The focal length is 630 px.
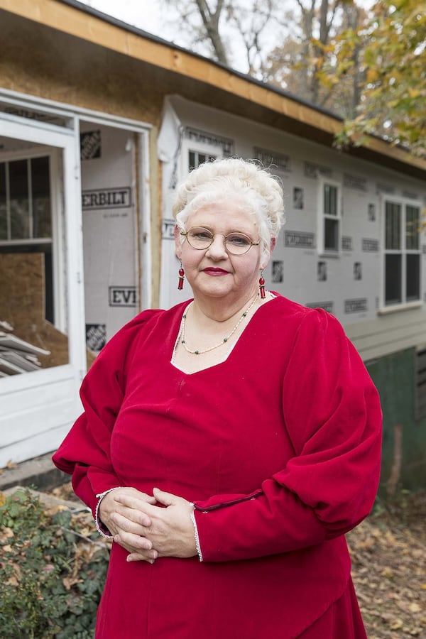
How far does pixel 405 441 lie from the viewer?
424 inches

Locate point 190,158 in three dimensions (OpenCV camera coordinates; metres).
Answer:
(-0.21, -1.50, 5.85)

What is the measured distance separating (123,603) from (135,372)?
25.4 inches

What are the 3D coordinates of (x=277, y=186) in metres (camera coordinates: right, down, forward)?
(0.19, -0.40, 1.88)

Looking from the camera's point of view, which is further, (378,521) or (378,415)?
(378,521)

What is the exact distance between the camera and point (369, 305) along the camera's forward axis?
9.95 meters

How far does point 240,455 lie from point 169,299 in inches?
159

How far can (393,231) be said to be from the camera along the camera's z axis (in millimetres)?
11000

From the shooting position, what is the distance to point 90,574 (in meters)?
3.04

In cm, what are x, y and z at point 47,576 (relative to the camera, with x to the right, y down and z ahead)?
(-75, 116, 282)

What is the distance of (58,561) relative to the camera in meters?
2.98

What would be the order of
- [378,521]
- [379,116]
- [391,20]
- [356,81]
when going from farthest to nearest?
[356,81] > [378,521] > [379,116] > [391,20]

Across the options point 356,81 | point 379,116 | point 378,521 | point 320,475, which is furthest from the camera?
point 356,81

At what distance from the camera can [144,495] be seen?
1.69 m

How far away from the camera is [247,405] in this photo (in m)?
1.63

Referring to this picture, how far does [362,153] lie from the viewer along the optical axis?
29.6 feet

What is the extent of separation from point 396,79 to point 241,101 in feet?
5.20

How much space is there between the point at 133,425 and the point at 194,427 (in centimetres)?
20

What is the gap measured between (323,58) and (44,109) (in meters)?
3.80

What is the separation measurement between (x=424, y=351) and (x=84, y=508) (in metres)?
9.40

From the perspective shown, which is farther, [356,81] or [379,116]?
[356,81]

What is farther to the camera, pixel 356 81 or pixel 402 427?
pixel 356 81

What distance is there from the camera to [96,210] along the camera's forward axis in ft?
18.5
